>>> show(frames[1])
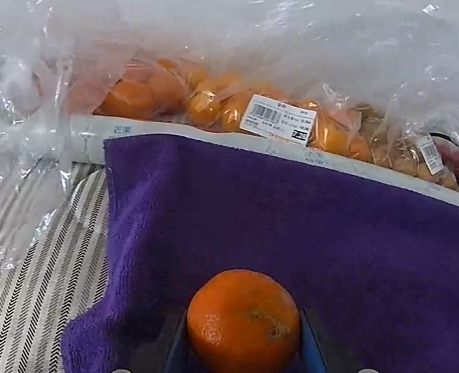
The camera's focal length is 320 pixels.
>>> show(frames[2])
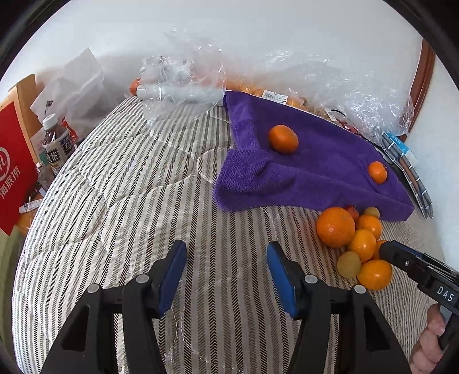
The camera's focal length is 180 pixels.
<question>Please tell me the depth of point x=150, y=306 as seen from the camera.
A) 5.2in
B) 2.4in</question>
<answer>B) 2.4in</answer>
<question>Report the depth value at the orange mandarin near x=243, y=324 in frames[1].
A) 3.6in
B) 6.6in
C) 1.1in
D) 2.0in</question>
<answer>A) 3.6in</answer>
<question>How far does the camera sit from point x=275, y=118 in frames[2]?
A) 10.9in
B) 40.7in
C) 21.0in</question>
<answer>A) 10.9in</answer>
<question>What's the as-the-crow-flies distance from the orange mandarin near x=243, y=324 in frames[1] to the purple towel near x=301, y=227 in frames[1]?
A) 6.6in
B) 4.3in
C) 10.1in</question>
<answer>B) 4.3in</answer>
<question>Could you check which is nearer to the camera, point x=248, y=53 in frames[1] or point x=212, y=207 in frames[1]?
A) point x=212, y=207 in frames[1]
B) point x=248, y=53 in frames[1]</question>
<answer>A) point x=212, y=207 in frames[1]</answer>
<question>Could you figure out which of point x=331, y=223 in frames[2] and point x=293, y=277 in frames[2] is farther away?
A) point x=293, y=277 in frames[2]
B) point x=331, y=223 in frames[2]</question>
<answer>B) point x=331, y=223 in frames[2]</answer>
